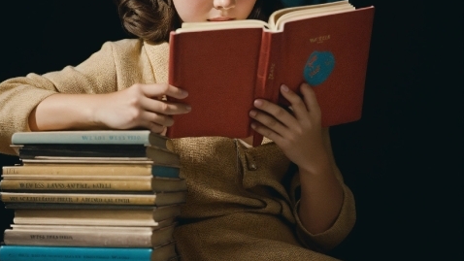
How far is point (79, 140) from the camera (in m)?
1.27
